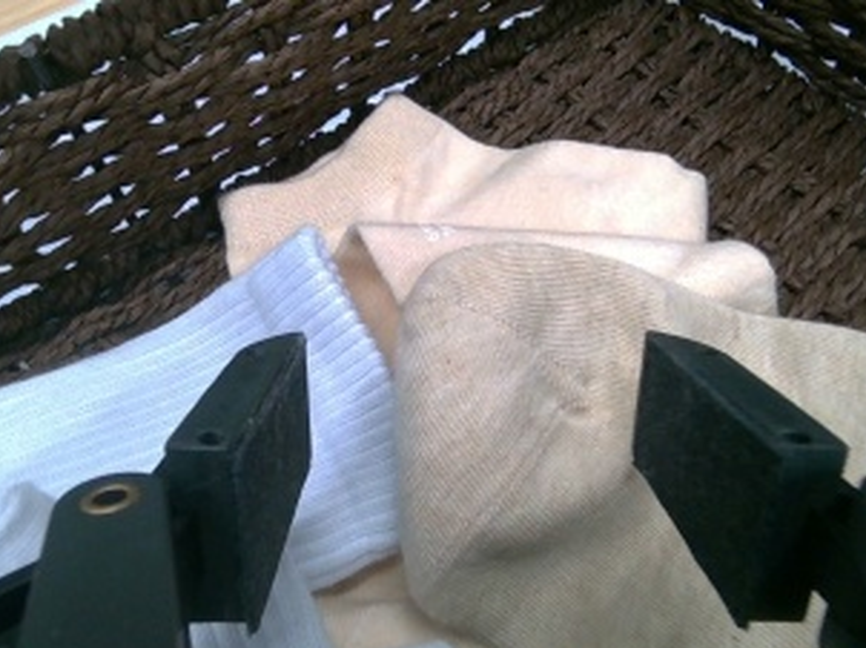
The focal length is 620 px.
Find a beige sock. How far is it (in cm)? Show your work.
Location: (411, 173)
Endpoints: (231, 192), (669, 160)
Apparent size = sqrt((669 - 231)^2 + (192 - 160)^2) = 439 px
Real size ≈ 11.2 cm
Distance from the camera = focal length * real size / apparent size = 620 * 11.2 / 439 = 15.8 cm
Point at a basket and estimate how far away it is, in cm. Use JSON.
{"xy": [10, 222], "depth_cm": 13.2}
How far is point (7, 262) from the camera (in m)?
0.14
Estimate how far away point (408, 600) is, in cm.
11.1
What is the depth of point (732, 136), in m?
0.18
